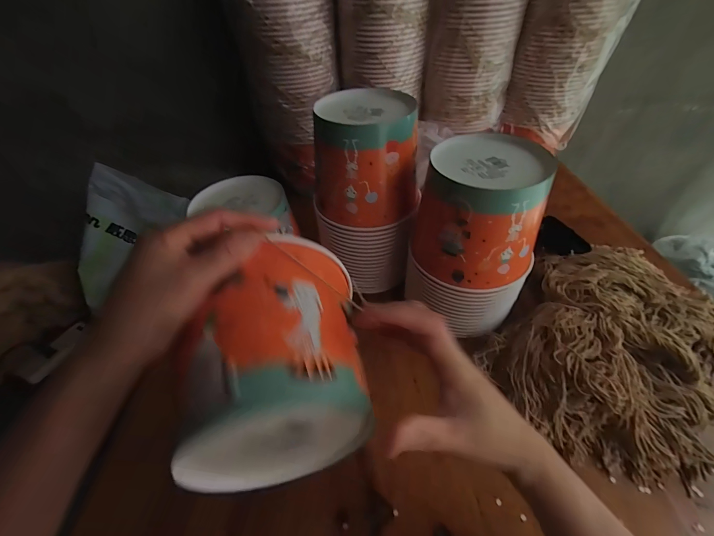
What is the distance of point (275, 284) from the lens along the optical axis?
8.70 inches

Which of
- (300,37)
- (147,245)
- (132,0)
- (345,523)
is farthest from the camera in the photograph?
(132,0)

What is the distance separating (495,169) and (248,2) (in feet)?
1.43

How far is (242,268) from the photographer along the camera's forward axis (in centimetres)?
22.6

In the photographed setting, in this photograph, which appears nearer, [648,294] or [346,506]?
[346,506]

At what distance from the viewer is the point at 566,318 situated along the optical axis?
0.39 metres

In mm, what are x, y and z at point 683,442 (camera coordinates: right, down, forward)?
(346, 185, 328)

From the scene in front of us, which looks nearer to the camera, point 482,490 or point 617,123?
point 482,490

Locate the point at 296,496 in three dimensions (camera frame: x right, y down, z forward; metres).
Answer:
(-0.064, 0.242, 0.328)

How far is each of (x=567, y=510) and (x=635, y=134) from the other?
95.9 centimetres

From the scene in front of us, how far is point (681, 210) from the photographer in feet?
3.12

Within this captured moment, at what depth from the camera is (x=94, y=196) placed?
66.3 centimetres

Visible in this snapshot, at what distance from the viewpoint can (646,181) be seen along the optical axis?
0.88m

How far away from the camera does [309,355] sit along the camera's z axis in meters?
0.19

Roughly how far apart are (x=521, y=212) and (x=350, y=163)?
0.20 metres

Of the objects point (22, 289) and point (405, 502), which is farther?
point (22, 289)

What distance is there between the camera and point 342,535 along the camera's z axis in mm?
311

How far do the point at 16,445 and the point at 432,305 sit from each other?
402mm

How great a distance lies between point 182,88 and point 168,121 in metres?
0.09

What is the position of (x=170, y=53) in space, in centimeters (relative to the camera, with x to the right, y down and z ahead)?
(-42.1, -48.5, 70.0)

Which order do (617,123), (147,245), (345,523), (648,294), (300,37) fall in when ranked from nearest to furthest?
1. (147,245)
2. (345,523)
3. (648,294)
4. (300,37)
5. (617,123)

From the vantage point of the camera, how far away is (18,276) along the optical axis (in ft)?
2.30

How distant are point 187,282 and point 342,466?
10.58 inches
